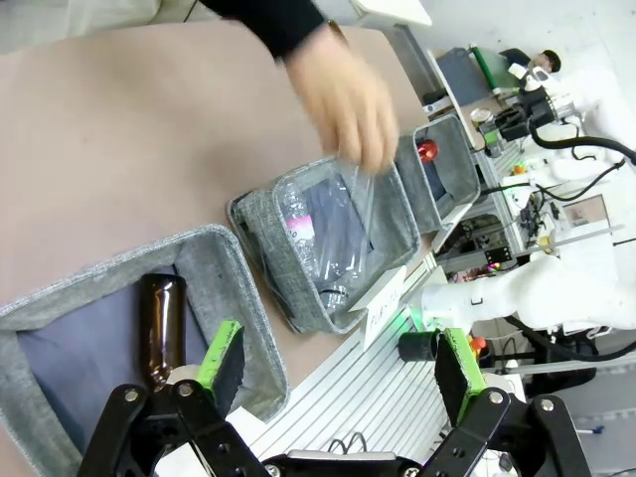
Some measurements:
[request] Depth to the surface at (215, 263), please.
[reply] Roughly 39.3 cm.
[request] From the camera's point of view, which is nearer: the surface at (275, 197) or the surface at (348, 410)?
[reply] Closer: the surface at (275, 197)
[request] Could you estimate how far the surface at (207, 280) is from the camera?
[reply] Somewhere near 40.9 cm.
[request] Measure how far the surface at (533, 90) and the surface at (215, 263) are from each other.
[reply] About 70.9 cm.
